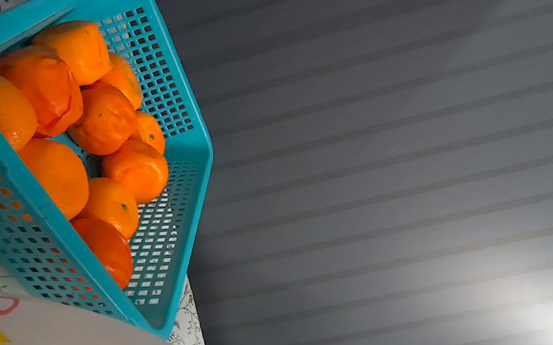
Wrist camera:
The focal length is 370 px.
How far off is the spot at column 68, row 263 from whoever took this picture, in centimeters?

Roughly 27.3 cm.

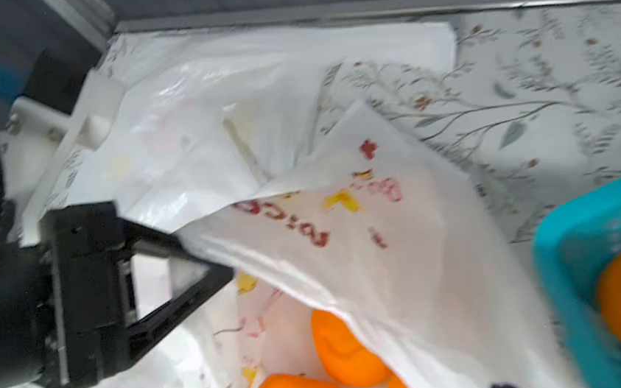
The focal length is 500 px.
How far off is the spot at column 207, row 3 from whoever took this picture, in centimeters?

Roughly 72.6 cm.

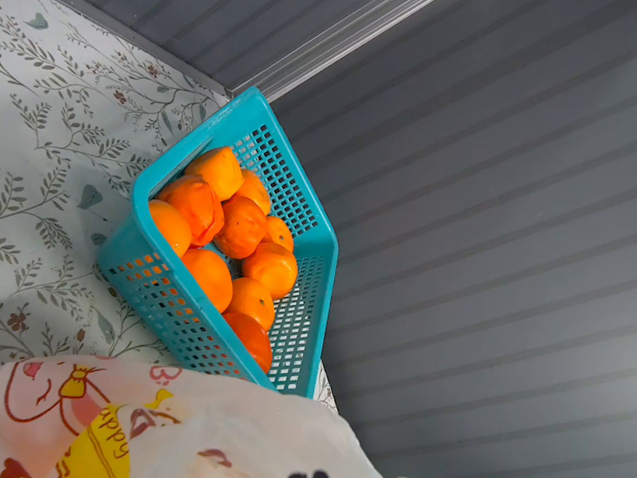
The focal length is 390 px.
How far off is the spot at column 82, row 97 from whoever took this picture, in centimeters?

Roughly 39.4 cm.

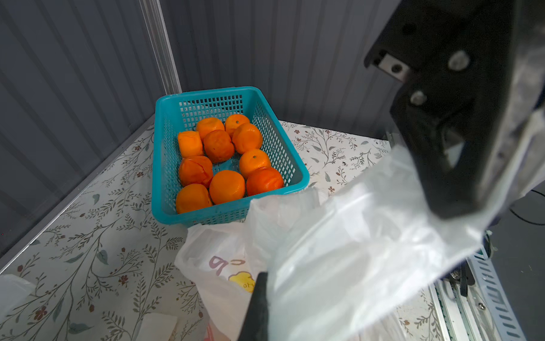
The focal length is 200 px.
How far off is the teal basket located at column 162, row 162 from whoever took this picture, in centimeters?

Roughly 36.8 cm.

